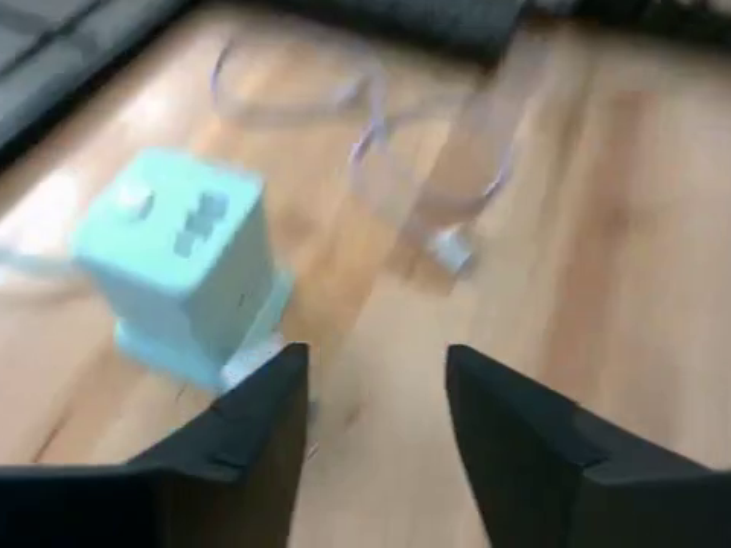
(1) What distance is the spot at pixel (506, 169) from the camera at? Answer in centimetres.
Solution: It's 35.3 cm away.
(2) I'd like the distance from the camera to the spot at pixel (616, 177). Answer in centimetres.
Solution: Estimated at 35.3 cm.
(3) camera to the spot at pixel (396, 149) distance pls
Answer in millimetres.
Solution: The depth is 361 mm.
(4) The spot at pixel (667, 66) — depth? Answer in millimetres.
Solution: It's roughly 430 mm from the lens.
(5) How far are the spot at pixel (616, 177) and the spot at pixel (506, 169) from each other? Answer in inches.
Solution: About 3.0 in.
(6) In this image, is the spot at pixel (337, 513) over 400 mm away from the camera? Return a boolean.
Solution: False
